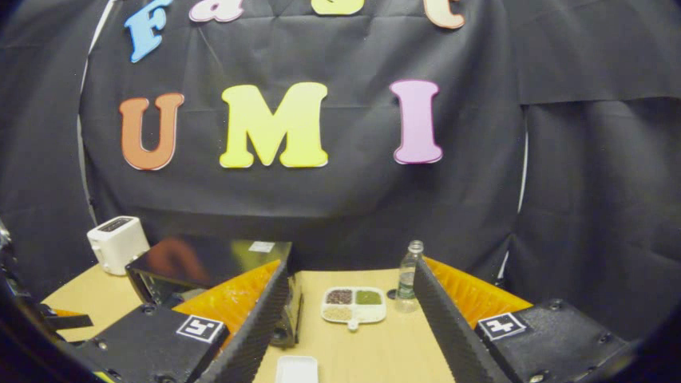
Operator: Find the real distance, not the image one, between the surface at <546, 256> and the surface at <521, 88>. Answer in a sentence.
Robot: It comes to 26.5 in.
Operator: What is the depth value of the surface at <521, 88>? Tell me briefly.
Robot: 27.2 in or so.
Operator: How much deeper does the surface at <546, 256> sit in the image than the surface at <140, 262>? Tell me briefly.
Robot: Looks like 9.6 in.
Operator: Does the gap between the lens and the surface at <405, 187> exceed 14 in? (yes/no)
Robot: yes
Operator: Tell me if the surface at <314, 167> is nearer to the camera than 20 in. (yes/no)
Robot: no
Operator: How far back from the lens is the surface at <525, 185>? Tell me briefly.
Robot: 30.0 in from the camera.
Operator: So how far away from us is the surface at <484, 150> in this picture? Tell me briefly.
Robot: 30.3 in from the camera.
